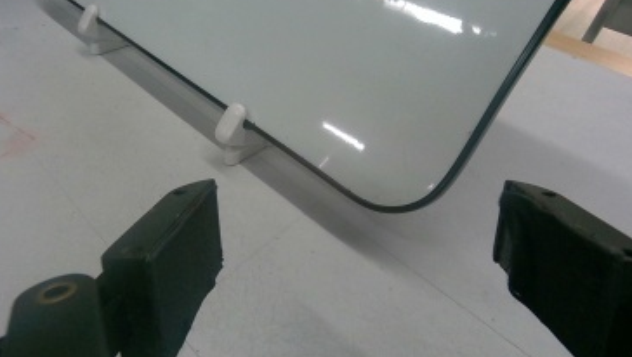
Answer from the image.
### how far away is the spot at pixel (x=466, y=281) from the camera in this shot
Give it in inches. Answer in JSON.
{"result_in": 7.1}

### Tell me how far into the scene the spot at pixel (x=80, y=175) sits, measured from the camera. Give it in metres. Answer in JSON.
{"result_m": 0.212}

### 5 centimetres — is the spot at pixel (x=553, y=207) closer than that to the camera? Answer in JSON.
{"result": false}

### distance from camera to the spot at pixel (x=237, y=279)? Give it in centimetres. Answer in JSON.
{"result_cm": 17.5}

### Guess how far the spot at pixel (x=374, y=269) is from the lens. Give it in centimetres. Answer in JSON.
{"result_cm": 18.2}

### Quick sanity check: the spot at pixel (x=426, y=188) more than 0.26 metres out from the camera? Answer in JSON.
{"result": false}

